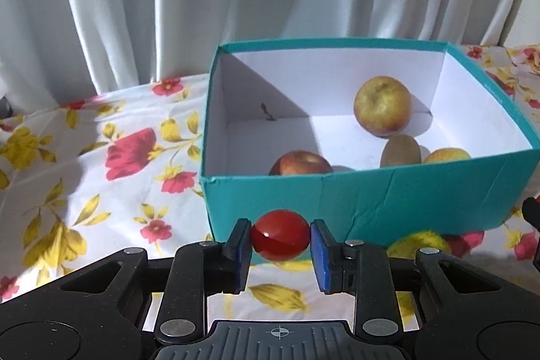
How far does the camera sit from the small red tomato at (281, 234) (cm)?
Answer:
12.8 centimetres
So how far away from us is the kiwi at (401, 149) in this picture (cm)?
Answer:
34.0 centimetres
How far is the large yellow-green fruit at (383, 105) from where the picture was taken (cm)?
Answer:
37.1 centimetres
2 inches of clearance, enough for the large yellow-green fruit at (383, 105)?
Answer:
no
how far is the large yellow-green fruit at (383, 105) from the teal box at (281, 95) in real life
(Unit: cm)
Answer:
12.3 centimetres
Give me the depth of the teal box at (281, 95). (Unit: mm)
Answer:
415 millimetres
